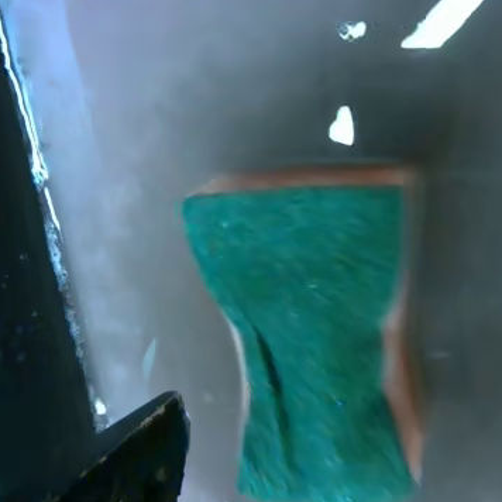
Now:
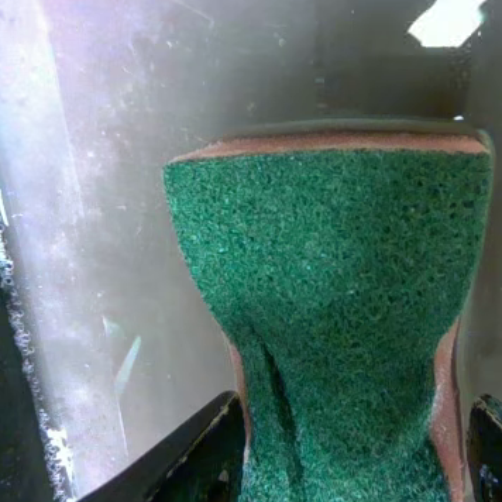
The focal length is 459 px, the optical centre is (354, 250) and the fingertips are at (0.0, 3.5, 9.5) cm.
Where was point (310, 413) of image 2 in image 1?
[291, 375]
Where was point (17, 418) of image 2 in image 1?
[73, 391]
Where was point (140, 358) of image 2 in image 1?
[163, 342]
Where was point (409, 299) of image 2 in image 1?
[355, 290]
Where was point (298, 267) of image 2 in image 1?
[275, 270]
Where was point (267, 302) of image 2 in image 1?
[254, 296]
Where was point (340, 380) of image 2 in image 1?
[309, 350]
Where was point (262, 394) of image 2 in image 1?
[256, 361]
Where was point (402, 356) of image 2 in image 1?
[353, 331]
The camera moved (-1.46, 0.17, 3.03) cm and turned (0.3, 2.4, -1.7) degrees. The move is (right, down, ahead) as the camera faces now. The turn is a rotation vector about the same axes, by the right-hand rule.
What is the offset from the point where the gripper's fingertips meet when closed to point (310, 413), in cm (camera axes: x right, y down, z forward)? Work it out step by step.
In image 1: (291, 375)
Lens distortion: small
With the camera's turn undone = (291, 375) rotated by (-0.3, -2.4, 1.7) degrees = (267, 376)
Parallax in x = 267 - 310 = -43 px
Pixels from centre = 267 - 354 = -87 px
Depth = (focal length · move right - pixels from centre · move ahead) / parallax = (459 · (-1.46) - (-87) · 3.03) / (-43) = (-670.14 - (-263.61)) / (-43) = -406.53 / (-43) = 9.5 cm
Right of the camera = (x - centre x) · depth / focal length = (310 - 354) · 9.5 / 459 = -0.9 cm
Down from the camera = (y - centre y) · depth / focal length = (413 - 250) · 9.5 / 459 = 3.4 cm
From the fingertips = (right, down, depth) - fingertips = (-0.9, 3.4, 9.5) - (0.0, 3.5, 9.5) = (-0.9, -0.1, 0.0) cm
Between the fingers? yes
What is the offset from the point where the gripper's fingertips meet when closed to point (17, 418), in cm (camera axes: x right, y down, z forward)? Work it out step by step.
In image 1: (73, 391)
Lens distortion: small
With the camera's turn undone = (73, 391) rotated by (-0.3, -2.4, 1.7) degrees = (41, 389)
Parallax in y = 389 - 418 = -29 px
Pixels from centre = 389 - 250 = 139 px
Depth = (focal length · move down - pixels from centre · move ahead) / parallax = (459 · 0.17 - 139 · 3.03) / (-29) = (78.03 - 421.17) / (-29) = -343.14 / (-29) = 11.8 cm
Right of the camera ≈ -8.8 cm
Down from the camera ≈ 4.4 cm
From the fingertips = (right, down, depth) - fingertips = (-8.8, 4.4, 11.8) - (0.0, 3.5, 9.5) = (-8.8, 0.9, 2.3) cm
Between the fingers? no
